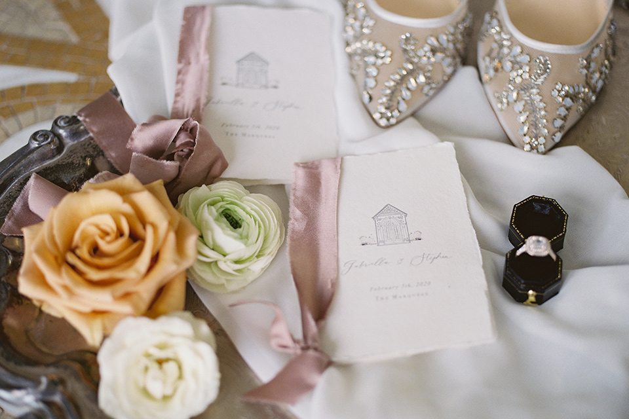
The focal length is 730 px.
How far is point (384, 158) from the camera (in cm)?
65.2
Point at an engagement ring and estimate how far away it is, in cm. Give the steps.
Position in the image: (537, 247)
Opposite edges: (522, 245), (554, 252)
Span in the image = √((554 − 522)² + (252 − 245)²) = 33 px
Real span ≈ 2.5 cm
Depth = focal length × real span ÷ span in the image = 730 × 2.5 ÷ 33 = 55.3 cm
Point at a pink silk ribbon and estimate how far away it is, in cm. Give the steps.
Position in the image: (307, 279)
Opposite edges: (289, 403), (323, 160)
Span in the image = √((323 − 289)² + (403 − 160)²) = 245 px
Real span ≈ 20.0 cm
Depth = focal length × real span ÷ span in the image = 730 × 20.0 ÷ 245 = 59.6 cm
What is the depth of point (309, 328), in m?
0.556
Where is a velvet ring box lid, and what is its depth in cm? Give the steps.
Position in the image: (538, 221)
Opposite edges: (511, 219), (567, 223)
Span in the image = √((567 − 511)² + (223 − 219)²) = 56 px
Real span ≈ 4.7 cm
Depth = focal length × real span ÷ span in the image = 730 × 4.7 ÷ 56 = 61.3 cm
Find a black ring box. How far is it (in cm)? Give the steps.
Position in the image: (526, 266)
Opposite edges: (529, 304), (540, 196)
Span in the image = √((540 − 529)² + (304 − 196)²) = 109 px
Real span ≈ 8.7 cm
Depth = focal length × real span ÷ span in the image = 730 × 8.7 ÷ 109 = 58.3 cm
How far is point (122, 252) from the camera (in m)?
0.510
